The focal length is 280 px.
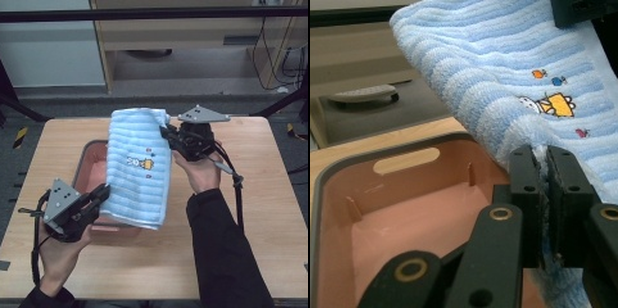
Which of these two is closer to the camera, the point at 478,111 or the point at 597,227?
the point at 597,227

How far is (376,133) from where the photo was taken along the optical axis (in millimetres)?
1676

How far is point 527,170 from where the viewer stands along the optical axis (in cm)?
9.0

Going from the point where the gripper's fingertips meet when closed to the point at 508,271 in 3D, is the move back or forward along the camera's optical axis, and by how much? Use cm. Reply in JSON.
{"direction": "back", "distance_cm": 5.7}

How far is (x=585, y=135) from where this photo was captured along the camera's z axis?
0.600ft

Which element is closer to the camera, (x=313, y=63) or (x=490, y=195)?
(x=490, y=195)

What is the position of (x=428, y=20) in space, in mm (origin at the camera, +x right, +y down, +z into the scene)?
(-26, -102, 218)

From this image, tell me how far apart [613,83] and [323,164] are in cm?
45.8

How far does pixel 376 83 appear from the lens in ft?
4.71

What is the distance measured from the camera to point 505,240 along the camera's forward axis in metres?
0.06

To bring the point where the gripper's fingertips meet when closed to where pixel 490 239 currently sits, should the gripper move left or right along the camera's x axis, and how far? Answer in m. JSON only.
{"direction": "left", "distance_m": 0.023}

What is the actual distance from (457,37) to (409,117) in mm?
1615

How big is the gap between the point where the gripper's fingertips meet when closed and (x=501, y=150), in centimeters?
3.0

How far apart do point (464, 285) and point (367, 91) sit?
1981 millimetres

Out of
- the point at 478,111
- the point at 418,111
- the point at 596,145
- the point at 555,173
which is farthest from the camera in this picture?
the point at 418,111

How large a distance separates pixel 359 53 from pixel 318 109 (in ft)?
1.73

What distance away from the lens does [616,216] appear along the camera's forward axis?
0.07m

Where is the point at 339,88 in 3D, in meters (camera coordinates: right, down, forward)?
(-0.567, -0.306, 1.385)

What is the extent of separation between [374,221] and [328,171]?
88 millimetres

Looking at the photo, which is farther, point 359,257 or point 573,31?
point 359,257

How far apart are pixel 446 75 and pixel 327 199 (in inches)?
8.81

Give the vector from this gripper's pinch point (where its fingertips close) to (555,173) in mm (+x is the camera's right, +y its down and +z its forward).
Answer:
(1, 0, -23)

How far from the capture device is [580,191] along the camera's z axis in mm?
73

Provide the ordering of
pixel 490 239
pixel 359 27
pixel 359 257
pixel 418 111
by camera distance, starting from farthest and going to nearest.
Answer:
pixel 418 111 → pixel 359 27 → pixel 359 257 → pixel 490 239

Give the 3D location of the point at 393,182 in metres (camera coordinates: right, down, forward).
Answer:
(-0.090, 0.038, 0.386)

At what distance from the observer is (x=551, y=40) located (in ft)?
0.70

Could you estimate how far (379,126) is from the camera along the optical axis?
1.72 meters
